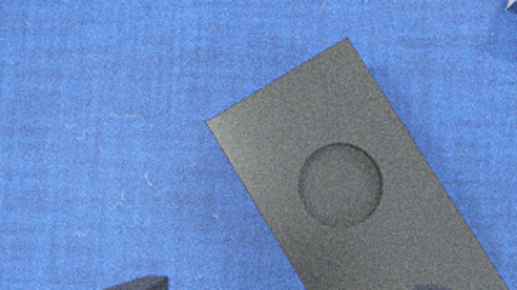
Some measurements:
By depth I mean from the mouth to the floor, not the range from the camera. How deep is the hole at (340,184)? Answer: ~0.008 m
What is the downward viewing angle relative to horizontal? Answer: ~82 degrees
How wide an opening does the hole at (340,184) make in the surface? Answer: ~0.036 m
